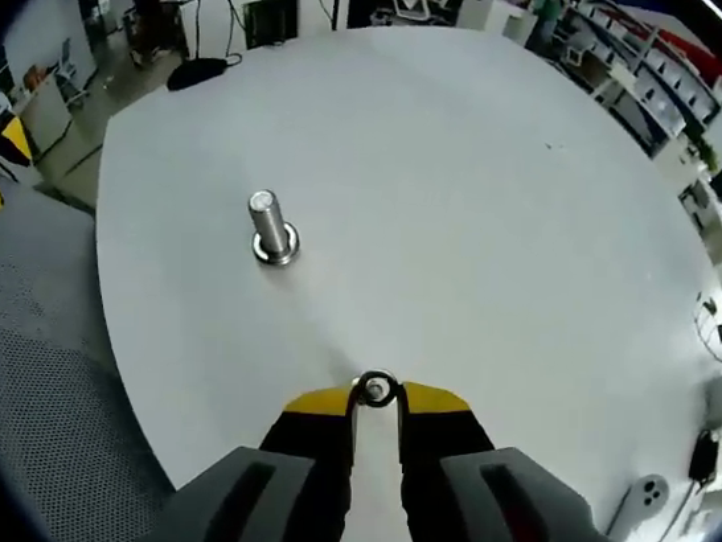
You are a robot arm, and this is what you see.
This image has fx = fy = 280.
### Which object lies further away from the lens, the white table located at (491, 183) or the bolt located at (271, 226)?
white table

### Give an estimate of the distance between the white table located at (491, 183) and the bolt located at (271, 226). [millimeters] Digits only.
232

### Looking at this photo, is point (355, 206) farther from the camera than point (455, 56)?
no

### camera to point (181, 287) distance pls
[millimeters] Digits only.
194

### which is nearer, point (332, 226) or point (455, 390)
point (455, 390)

